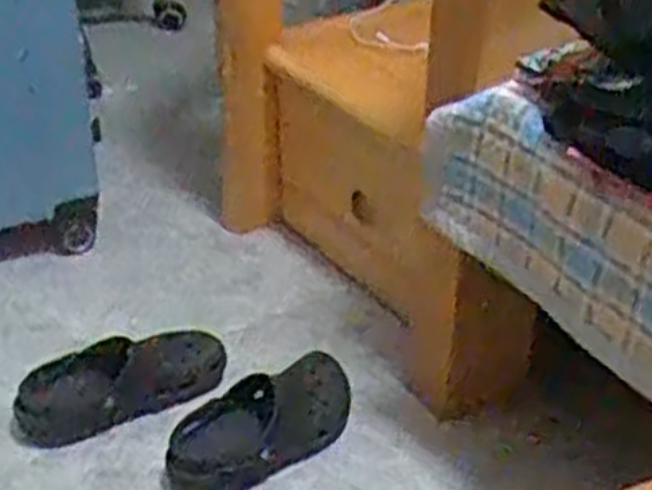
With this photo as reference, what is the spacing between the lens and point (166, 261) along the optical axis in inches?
63.08

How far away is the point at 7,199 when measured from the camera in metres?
1.601

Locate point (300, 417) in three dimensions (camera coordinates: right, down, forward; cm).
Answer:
(-3.1, 21.2, 124.8)

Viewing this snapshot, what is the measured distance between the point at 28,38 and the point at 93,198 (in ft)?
0.855

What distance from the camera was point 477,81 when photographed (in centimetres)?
116.8

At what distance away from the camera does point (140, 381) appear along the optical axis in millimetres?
1346

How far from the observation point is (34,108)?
1562mm

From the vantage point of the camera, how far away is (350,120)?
4.887 ft

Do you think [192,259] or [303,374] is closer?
[303,374]

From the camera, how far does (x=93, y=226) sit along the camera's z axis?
1.642 m

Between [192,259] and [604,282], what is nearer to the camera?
[604,282]

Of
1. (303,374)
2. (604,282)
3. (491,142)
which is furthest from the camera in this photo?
(303,374)

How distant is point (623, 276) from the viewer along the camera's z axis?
2.935ft

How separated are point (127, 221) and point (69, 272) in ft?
0.477

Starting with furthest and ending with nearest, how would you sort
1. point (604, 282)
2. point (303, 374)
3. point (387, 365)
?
point (387, 365)
point (303, 374)
point (604, 282)

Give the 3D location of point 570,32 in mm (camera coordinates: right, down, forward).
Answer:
(235, -203, 975)

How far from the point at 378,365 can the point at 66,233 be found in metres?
0.547

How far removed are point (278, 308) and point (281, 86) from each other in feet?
1.151

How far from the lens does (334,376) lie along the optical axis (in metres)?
1.327

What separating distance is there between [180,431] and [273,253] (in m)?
0.480

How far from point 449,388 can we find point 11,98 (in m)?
0.777

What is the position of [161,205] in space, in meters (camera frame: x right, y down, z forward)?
(-0.279, -0.067, 1.756)

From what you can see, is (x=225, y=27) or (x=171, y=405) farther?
(x=225, y=27)
